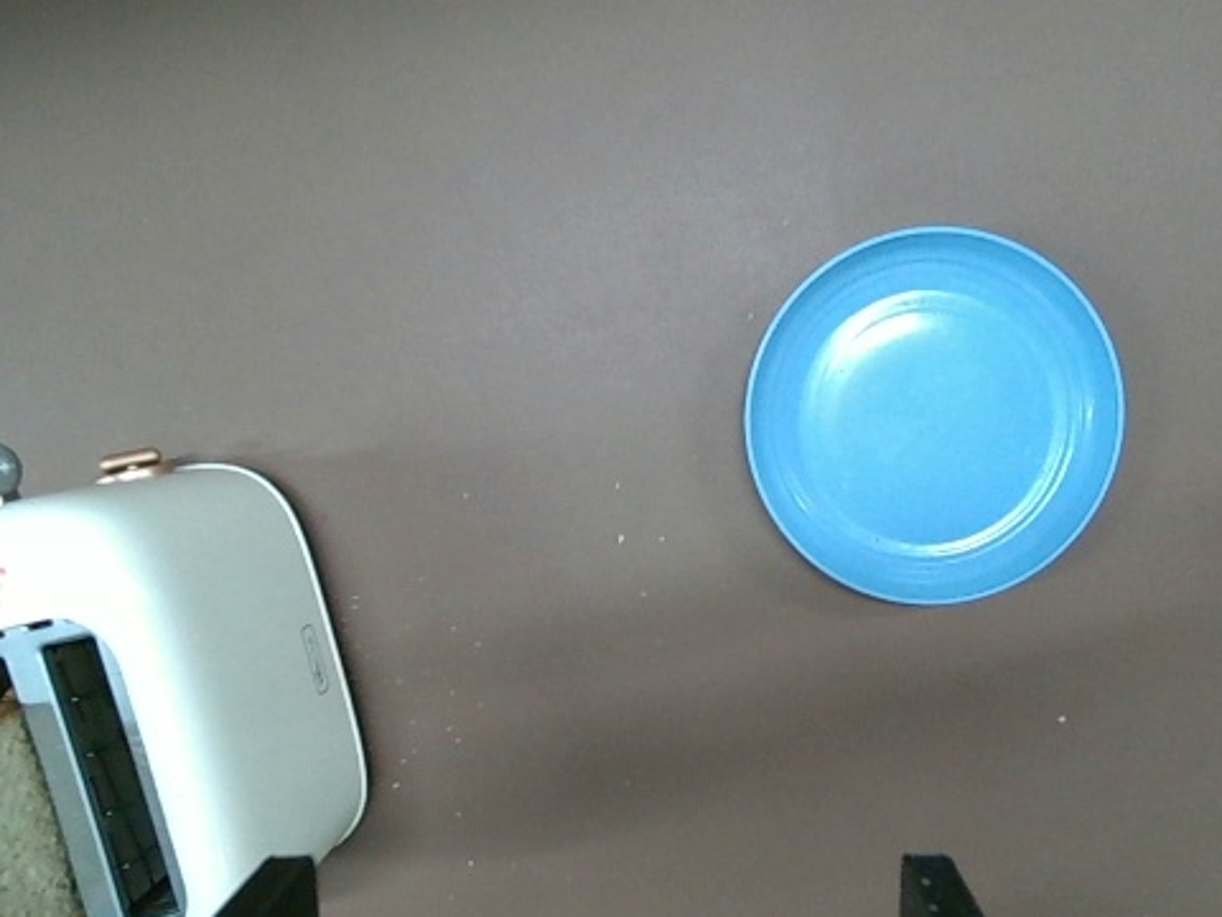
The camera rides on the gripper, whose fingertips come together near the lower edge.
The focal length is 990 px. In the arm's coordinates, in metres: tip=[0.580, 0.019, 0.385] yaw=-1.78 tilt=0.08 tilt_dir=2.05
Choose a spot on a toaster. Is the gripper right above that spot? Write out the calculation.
Toaster: pixel (148, 612)
Going straight down, the gripper lands at: (698, 517)
Error right in the picture ≈ -0.224 m
Error up in the picture ≈ -0.013 m
Picture right, in the arm's axes = (cos(yaw), sin(yaw)) = (cos(-1.78), sin(-1.78)) = (-0.208, -0.978)
Picture up, in the arm's axes = (-sin(yaw), cos(yaw)) = (0.978, -0.208)
Move = error right * picture right + error up * picture up = -0.224 * (-0.208, -0.978) + (-0.013) * (0.978, -0.208) = (0.034, 0.222) m
Target = tip + move = (0.580, 0.019) + (0.034, 0.222) = (0.614, 0.241) m
Distance to move = sqrt(0.034^2 + 0.222^2) = 0.225 m
Lined up (within 0.02 m)? 0.225 >= 0.02, so no
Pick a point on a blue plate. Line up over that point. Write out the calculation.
Blue plate: pixel (935, 396)
Going straight down, the gripper lands at: (698, 517)
Error right in the picture ≈ 0.129 m
Error up in the picture ≈ 0.065 m
Picture right, in the arm's axes = (cos(yaw), sin(yaw)) = (cos(-1.78), sin(-1.78)) = (-0.208, -0.978)
Picture up, in the arm's axes = (-sin(yaw), cos(yaw)) = (0.978, -0.208)
Move = error right * picture right + error up * picture up = 0.129 * (-0.208, -0.978) + 0.065 * (0.978, -0.208) = (0.037, -0.140) m
Target = tip + move = (0.580, 0.019) + (0.037, -0.140) = (0.617, -0.121) m
Distance to move = sqrt(0.037^2 + (-0.140)^2) = 0.145 m
Lined up before moving (within 0.02 m)? 0.145 >= 0.02, so no
